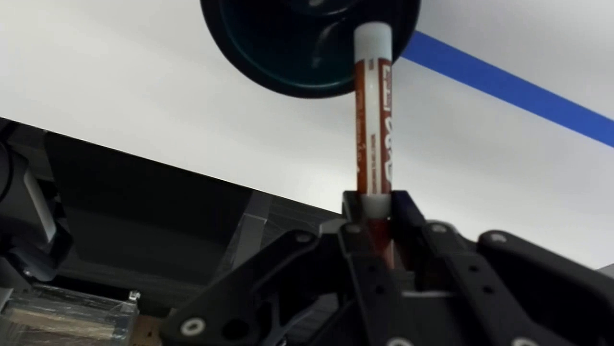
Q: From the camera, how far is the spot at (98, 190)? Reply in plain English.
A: 73.6 centimeters.
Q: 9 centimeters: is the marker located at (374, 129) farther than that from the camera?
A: Yes
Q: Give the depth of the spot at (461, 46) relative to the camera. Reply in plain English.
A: 26.9 centimeters, roughly.
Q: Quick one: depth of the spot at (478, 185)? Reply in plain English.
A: 39.0 centimeters.
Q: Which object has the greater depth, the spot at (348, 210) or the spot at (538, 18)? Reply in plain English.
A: The spot at (538, 18) sits farther back.
